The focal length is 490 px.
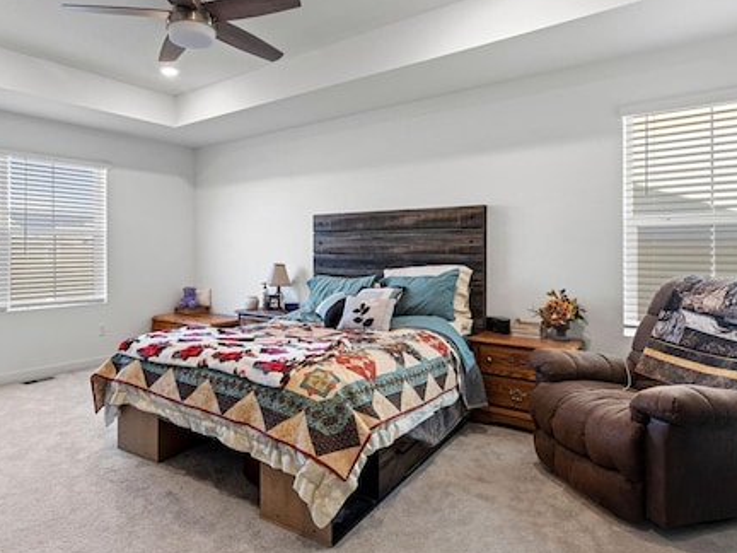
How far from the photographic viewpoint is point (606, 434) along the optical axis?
7.82ft

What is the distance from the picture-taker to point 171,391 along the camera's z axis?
2.63 m

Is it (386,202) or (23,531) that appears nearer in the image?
(23,531)

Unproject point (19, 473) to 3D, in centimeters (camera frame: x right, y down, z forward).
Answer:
(-196, 110, 260)

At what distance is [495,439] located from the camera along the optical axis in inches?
133

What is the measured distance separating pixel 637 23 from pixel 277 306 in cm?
371

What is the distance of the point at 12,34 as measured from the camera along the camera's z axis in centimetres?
332

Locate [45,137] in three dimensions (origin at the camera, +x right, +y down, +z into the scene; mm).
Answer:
(-3196, -1373, 4472)

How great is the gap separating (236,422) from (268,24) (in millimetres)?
2674

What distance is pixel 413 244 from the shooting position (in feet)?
14.0

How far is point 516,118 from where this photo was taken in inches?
153

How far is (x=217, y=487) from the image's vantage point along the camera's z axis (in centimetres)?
257

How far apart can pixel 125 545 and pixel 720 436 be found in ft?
8.37

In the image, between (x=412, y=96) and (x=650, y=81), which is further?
(x=412, y=96)

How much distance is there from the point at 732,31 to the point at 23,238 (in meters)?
5.74

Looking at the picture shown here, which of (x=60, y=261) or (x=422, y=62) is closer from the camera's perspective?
(x=422, y=62)

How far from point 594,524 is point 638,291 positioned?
5.73ft

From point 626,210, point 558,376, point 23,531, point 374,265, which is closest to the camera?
point 23,531

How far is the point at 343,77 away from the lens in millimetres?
3705

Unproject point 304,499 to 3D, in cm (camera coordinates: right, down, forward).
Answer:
(-28, 92, 206)

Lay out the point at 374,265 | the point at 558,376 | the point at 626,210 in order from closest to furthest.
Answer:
1. the point at 558,376
2. the point at 626,210
3. the point at 374,265

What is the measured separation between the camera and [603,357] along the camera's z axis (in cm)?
308

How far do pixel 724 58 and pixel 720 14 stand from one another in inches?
16.5
